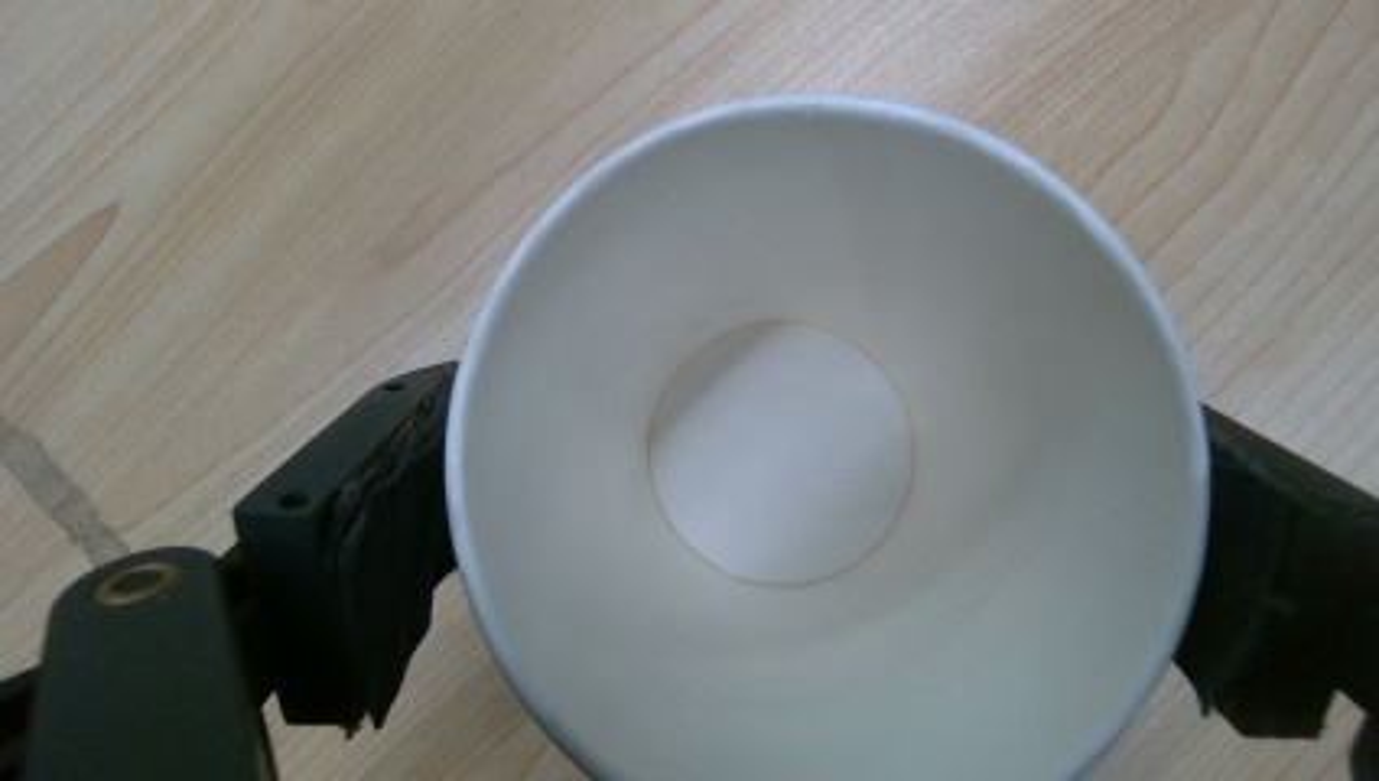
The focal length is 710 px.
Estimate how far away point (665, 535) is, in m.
0.133
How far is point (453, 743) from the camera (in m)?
0.146
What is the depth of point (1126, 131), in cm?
14.8
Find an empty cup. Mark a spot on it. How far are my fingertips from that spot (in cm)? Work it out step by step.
Where the fingertips would meet: pixel (752, 403), depth ≈ 11.2 cm
Empty cup: pixel (830, 473), depth ≈ 14.1 cm
Forward = object depth - fingertip depth = 14.1 - 11.2 = 2.9 cm
Right of the fingertips ≈ 1.8 cm
Down from the fingertips ≈ 1.4 cm
Total distance = √(forward² + right² + down²) = √(2.9² + 1.8² + 1.4²) = 3.7 cm
